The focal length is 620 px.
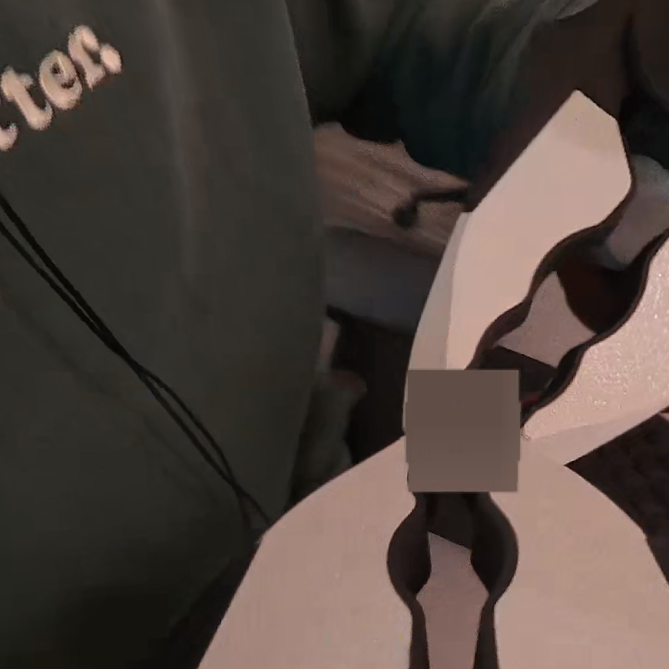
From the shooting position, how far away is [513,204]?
0.155m

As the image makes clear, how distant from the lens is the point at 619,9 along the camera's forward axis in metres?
0.164

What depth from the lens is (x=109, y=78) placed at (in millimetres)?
210

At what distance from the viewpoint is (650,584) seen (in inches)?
2.92

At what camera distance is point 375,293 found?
47.0 centimetres

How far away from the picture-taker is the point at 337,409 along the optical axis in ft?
1.006

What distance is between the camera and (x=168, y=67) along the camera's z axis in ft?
0.746

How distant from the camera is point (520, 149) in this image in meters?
0.158

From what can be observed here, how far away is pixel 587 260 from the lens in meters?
0.195
